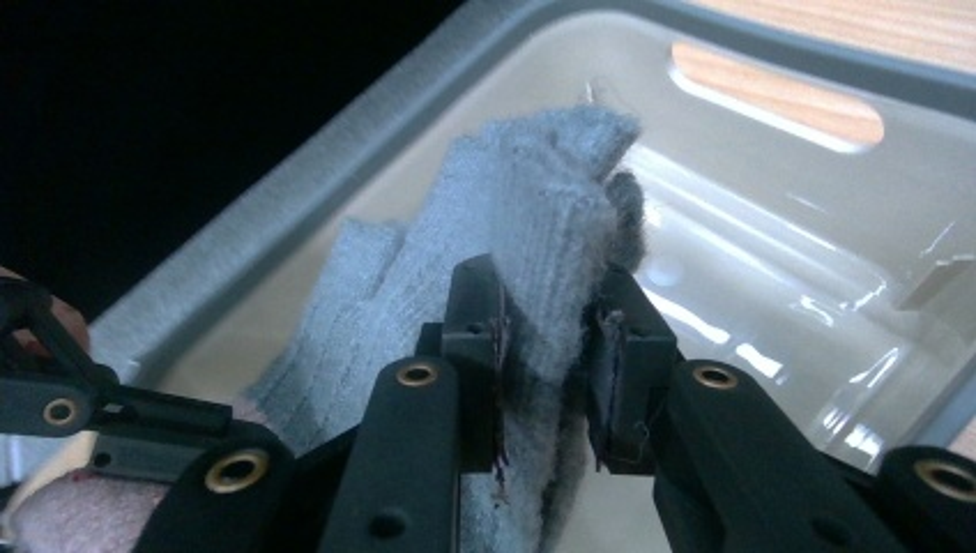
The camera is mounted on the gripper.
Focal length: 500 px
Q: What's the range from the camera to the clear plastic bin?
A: Approximately 19.9 cm.
